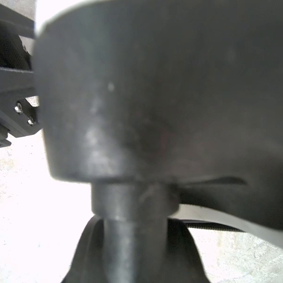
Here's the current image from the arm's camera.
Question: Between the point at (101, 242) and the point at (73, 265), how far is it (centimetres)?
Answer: 1.4cm.

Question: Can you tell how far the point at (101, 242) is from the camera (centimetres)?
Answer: 5.7cm.

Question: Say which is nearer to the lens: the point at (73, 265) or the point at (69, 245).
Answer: The point at (73, 265).

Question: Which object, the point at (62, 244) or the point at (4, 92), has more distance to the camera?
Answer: The point at (62, 244).

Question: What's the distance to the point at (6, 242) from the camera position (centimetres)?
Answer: 23.3cm.

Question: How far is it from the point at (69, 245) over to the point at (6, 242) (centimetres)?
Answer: 10.3cm.

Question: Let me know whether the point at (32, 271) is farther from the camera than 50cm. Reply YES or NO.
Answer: NO.

